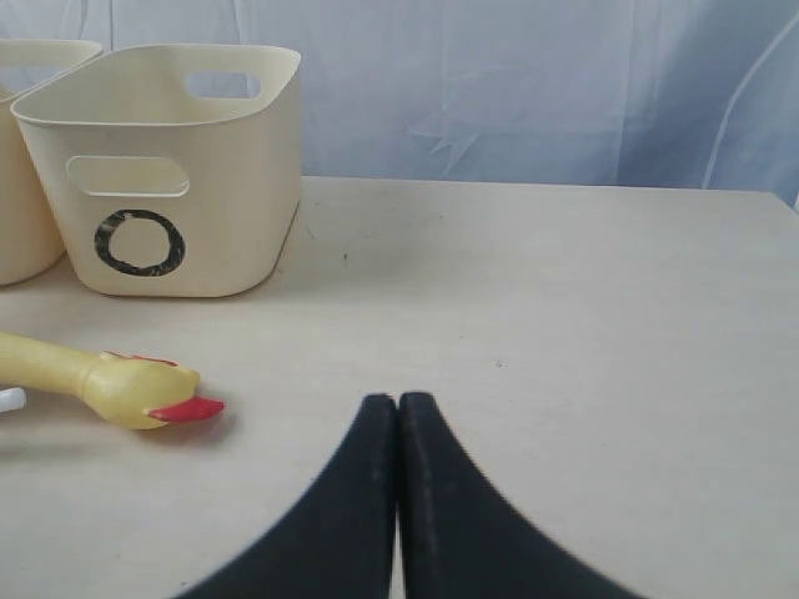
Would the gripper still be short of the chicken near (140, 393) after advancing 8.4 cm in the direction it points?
Yep
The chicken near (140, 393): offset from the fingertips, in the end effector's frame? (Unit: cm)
Left: 14.1 cm, down: 11.3 cm, forward: 20.2 cm
